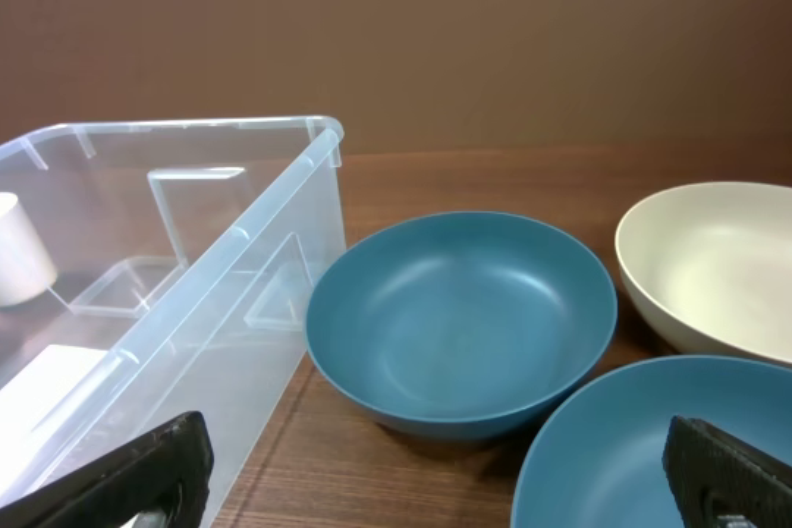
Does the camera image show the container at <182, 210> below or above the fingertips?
above

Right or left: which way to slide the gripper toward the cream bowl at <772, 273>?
right

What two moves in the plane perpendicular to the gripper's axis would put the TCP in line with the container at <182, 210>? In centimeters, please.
23.3 left, then 5.8 down

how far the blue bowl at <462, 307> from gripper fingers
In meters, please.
0.275

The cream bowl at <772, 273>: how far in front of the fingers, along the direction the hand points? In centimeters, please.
26.2

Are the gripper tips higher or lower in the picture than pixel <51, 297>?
lower

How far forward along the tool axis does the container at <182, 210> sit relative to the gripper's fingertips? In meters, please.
0.316

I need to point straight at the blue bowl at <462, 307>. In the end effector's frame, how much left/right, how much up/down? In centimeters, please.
0.8 right, then 11.4 down

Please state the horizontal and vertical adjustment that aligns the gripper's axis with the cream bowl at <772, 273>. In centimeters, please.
25.0 right, then 9.0 down

